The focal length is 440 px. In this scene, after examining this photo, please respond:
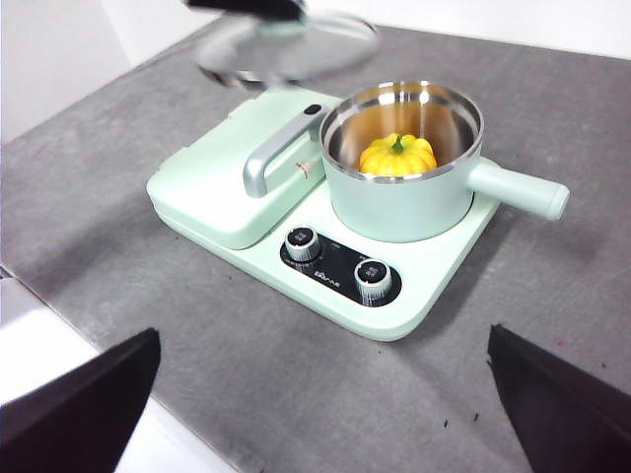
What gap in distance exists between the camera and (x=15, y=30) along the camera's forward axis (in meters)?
1.283

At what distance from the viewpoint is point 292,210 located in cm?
50.1

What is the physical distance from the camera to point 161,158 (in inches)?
27.87

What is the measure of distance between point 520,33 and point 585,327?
0.569m

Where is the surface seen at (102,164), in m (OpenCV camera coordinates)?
(-0.357, -0.115, 0.722)

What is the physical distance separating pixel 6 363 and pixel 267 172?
0.353 metres

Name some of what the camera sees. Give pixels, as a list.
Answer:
- steamer (402, 168)

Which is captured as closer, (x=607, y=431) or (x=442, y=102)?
(x=607, y=431)

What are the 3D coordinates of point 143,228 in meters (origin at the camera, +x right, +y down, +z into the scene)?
(-0.243, -0.009, 0.602)

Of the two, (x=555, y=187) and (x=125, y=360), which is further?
(x=555, y=187)

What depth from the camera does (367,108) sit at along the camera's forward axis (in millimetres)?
467

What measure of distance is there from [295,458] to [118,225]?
15.93 inches

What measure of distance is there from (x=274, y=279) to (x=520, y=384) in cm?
35.2

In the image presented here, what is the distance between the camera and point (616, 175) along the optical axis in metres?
0.535

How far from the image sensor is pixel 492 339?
12.2cm

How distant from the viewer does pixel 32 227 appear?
638 mm

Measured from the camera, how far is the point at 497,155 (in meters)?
0.592

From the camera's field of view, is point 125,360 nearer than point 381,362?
Yes
